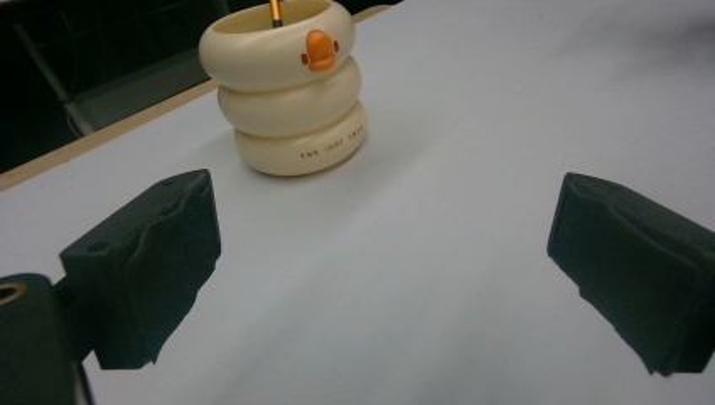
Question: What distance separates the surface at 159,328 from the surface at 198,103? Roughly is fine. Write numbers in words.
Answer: three hundred ninety millimetres

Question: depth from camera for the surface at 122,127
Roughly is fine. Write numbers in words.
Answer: four hundred thirty millimetres

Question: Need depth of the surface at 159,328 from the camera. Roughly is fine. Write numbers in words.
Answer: seventy-one millimetres

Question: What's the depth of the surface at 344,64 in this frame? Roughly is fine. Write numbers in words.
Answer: two hundred forty-one millimetres

